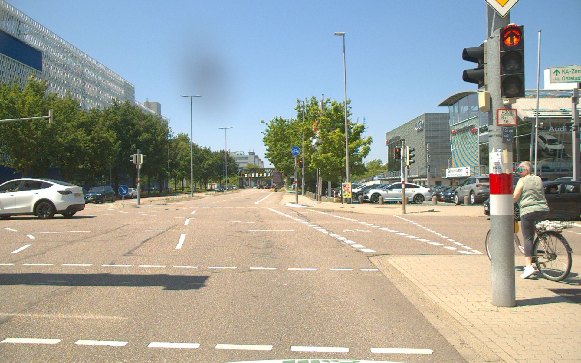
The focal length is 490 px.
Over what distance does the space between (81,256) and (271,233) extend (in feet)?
18.2

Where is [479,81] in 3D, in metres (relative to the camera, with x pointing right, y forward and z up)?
(2.44, 6.45, 1.22)

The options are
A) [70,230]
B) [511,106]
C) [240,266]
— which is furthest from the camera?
[511,106]

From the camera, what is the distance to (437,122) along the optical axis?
75.7 meters

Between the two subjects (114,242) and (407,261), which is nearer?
(407,261)

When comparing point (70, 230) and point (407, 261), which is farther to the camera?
point (70, 230)

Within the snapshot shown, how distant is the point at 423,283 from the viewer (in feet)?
23.7

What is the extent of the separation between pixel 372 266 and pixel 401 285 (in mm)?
1743

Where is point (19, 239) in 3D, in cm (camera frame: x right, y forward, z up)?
(-729, 1292, -153)

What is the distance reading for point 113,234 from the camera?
13.6 meters

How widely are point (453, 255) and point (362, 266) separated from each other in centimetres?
238

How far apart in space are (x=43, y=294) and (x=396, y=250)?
690cm

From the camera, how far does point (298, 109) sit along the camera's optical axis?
65538mm

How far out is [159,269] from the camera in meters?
8.22

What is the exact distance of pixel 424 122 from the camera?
75.8 metres

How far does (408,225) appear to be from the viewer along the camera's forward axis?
644 inches

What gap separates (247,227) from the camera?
15673 mm

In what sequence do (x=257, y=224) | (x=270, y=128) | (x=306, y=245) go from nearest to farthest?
(x=306, y=245) < (x=257, y=224) < (x=270, y=128)

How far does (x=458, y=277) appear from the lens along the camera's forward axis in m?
7.68

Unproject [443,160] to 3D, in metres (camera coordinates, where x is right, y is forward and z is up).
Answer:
(22.93, 75.55, 2.67)

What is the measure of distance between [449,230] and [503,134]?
3821cm

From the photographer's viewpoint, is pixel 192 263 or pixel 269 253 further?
pixel 269 253

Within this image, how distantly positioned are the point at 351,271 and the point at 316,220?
9.86m
